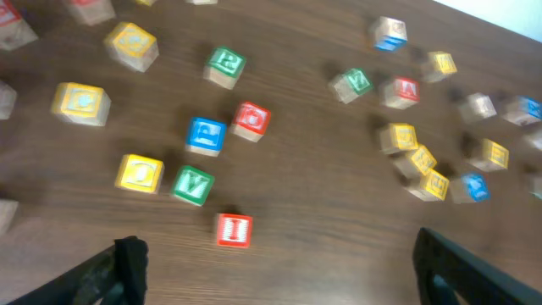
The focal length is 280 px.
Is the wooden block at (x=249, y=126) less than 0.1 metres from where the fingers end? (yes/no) no
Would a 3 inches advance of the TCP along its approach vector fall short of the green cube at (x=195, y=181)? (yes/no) yes
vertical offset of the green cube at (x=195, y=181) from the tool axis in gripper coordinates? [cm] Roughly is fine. For the arm to point straight at the green cube at (x=195, y=181), its up/down shift in the tool frame is 7 centimetres down.
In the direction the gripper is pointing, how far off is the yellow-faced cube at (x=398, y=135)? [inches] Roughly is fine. About 10 inches, forward only.
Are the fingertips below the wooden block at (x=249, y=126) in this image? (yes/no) Yes.
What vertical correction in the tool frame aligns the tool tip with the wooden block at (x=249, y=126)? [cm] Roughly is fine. The TCP, moving up or down in the gripper's frame to center on the wooden block at (x=249, y=126), needs to go 3 centimetres down.
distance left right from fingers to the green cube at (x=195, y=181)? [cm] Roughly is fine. I'd say 7 centimetres to the left.
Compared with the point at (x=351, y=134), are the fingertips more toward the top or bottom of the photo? The fingertips are nearer the bottom of the photo than the point at (x=351, y=134).
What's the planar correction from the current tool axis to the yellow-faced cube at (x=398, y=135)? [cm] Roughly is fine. The gripper should go 16 centimetres to the right and 6 centimetres down.
